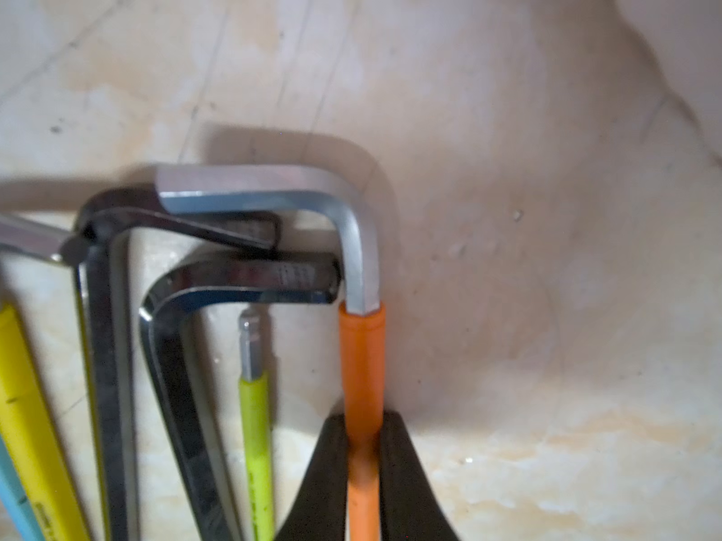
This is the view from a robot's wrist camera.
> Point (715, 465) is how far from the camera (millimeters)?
Roughly 115 millimeters.
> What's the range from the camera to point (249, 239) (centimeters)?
Roughly 6.5 centimeters.
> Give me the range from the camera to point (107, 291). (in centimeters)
Roughly 7.0 centimeters.
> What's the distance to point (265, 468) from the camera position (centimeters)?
Roughly 9.7 centimeters.
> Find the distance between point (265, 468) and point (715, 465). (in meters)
Roughly 0.165 meters.
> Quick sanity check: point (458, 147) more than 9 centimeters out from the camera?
No.
